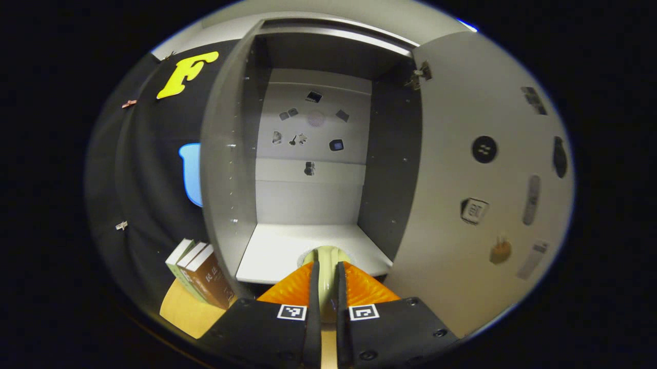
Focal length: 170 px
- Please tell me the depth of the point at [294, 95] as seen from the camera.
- 45.7 cm.
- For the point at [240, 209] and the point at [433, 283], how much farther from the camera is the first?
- 15.5 cm.
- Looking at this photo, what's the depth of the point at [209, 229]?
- 20.0 cm.
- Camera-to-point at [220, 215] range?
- 23.1 cm.
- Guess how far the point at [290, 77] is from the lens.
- 43.8 cm.
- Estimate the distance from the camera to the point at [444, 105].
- 18.8 cm.
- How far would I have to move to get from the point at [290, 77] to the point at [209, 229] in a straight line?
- 56.0 cm.
